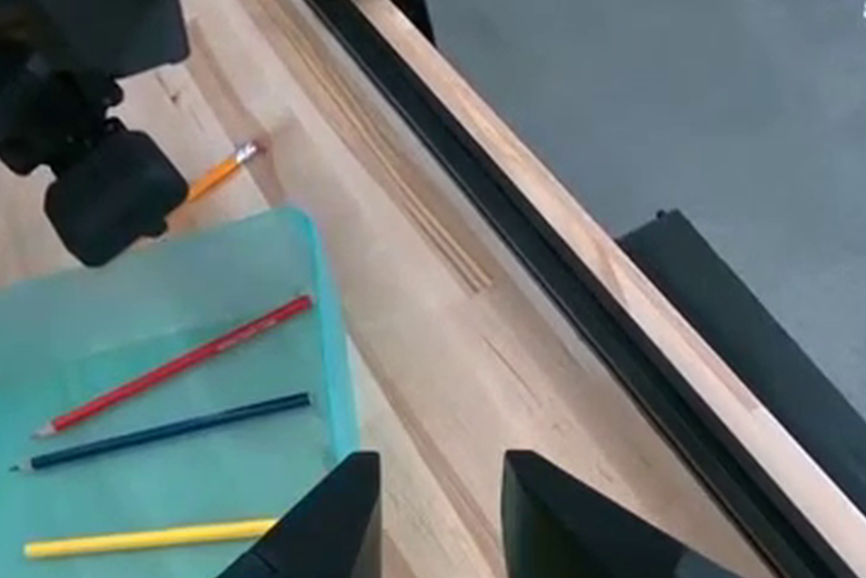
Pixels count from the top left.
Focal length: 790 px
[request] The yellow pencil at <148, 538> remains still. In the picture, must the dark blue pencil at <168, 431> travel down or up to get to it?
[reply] down
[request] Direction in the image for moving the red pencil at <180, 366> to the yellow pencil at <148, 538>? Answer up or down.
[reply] down
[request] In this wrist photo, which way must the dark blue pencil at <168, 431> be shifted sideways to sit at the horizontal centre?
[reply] right
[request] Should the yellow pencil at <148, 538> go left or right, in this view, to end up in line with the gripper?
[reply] right
